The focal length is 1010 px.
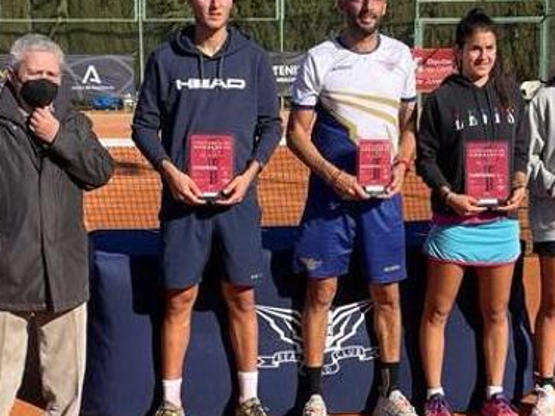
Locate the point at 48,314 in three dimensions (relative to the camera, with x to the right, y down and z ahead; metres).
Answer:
(-0.96, 0.44, 4.36)

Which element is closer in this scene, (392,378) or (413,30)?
(392,378)

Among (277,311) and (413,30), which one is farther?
(413,30)

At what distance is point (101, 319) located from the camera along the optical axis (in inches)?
188

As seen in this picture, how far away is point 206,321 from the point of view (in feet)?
15.9

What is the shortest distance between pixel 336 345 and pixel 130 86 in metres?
18.0

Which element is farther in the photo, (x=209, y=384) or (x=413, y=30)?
(x=413, y=30)

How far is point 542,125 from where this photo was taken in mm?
4644

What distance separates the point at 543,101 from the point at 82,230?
217cm

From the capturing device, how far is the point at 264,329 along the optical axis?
486 cm

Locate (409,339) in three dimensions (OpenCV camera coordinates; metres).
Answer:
(0.65, 0.64, 4.95)

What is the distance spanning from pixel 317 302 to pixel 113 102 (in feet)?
59.4

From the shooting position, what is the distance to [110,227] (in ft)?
32.2

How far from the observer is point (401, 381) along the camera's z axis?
4.93m

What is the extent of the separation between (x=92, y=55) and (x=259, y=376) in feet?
64.0

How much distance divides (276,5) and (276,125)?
20922 mm

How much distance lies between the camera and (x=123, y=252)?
4.90m

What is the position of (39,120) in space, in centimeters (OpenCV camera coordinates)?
(-95, -35, 412)

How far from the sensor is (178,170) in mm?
4336

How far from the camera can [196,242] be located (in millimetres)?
4440

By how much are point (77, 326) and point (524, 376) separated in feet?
7.23
